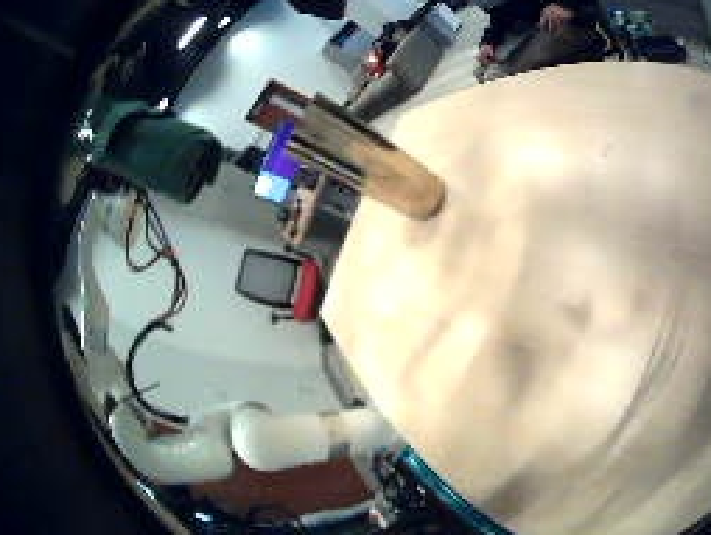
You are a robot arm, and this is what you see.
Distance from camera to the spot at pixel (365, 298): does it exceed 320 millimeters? Yes
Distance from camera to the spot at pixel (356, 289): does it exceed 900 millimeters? No
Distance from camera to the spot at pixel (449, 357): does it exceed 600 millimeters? No
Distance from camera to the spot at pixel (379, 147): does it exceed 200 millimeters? Yes
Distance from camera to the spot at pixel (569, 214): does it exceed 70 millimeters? Yes
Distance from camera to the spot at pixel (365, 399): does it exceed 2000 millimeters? No
